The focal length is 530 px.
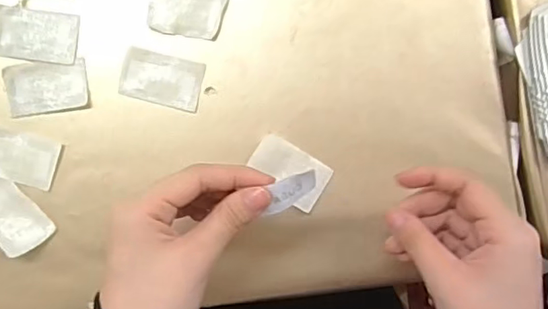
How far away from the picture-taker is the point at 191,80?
369 mm

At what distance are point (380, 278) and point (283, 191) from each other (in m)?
0.126

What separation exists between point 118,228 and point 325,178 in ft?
0.503

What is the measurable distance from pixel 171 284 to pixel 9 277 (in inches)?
6.62

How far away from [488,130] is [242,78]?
177mm

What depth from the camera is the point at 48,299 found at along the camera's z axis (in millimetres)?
373

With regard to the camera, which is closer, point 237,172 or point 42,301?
point 237,172

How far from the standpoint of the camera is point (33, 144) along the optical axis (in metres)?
0.366

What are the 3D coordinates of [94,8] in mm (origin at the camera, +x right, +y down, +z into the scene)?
(-124, -101, 366)

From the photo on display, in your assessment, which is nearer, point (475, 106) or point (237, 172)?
point (237, 172)

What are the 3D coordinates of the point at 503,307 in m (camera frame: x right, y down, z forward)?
(0.122, 0.081, 0.282)

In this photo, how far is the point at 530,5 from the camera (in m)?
0.369

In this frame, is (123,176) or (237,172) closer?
(237,172)

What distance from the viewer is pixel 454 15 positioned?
0.373 meters

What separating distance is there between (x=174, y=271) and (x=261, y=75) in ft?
0.526

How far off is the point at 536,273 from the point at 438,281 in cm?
5.2

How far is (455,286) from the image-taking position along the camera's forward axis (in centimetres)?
29.0

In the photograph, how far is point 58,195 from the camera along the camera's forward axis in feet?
1.206

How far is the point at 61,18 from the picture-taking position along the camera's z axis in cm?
36.5

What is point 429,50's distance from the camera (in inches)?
14.67

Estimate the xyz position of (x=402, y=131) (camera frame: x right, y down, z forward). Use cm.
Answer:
(9.0, -1.6, 37.1)
